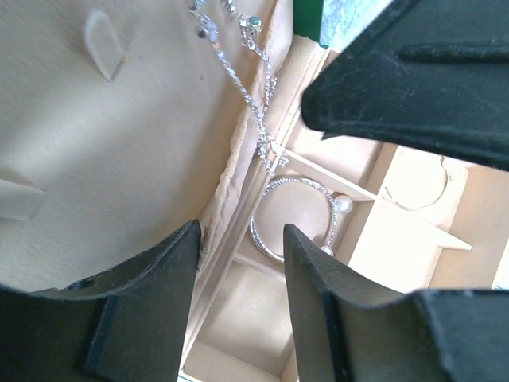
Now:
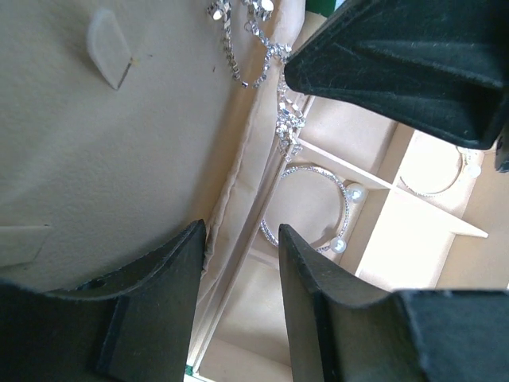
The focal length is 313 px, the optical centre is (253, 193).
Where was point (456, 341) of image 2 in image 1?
on the gripper
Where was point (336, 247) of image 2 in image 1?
hidden
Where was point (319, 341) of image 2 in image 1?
on the gripper
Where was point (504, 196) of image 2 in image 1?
[486, 211]
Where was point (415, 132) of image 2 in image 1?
[399, 147]
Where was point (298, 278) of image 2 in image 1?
on the gripper
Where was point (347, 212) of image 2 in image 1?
[335, 223]
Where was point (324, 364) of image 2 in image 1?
on the gripper
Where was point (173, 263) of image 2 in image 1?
on the gripper
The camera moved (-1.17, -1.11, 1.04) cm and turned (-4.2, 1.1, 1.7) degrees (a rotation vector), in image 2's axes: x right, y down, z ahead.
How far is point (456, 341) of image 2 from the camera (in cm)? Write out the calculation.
In image 1: it moves with the camera, so can't triangulate
Depth: about 3.0 cm
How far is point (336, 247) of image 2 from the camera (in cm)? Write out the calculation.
In image 1: hidden, so can't triangulate
Depth: about 22.8 cm
